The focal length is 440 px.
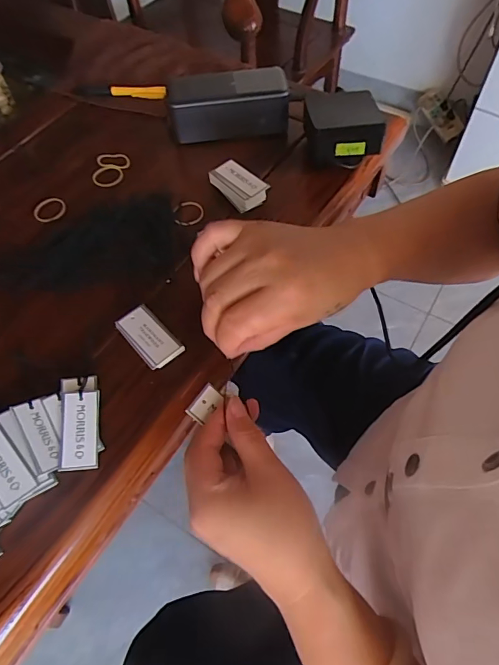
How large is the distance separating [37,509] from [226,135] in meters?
0.414

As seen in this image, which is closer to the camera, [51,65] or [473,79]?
[51,65]

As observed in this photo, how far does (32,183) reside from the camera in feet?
1.581

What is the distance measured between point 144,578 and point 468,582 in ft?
2.940

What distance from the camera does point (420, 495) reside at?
0.738ft

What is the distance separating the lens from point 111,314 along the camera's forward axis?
1.248 feet

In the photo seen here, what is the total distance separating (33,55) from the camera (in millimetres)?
681

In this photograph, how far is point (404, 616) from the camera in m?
0.304

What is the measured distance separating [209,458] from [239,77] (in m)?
0.407

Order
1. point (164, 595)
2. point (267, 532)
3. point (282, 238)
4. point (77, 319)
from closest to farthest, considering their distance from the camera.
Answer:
point (267, 532)
point (282, 238)
point (77, 319)
point (164, 595)

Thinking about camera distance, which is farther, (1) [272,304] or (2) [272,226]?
(2) [272,226]

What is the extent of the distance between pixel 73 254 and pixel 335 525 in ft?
1.138

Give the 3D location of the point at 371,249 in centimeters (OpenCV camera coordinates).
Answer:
(8.1, -5.6, 29.5)

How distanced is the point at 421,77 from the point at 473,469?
1.867m

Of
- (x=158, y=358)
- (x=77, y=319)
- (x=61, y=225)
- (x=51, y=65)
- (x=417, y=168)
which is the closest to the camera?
(x=158, y=358)

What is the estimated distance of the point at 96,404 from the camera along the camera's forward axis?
331mm

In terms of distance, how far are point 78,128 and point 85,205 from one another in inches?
5.38

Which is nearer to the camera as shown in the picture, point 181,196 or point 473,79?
point 181,196

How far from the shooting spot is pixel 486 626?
0.566 feet

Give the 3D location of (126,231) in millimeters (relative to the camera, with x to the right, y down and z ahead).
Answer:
(-116, -96, 417)

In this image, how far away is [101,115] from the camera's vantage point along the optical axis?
540mm

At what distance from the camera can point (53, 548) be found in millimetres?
292

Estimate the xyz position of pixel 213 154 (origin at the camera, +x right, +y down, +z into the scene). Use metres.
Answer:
(-0.040, -0.197, 0.487)
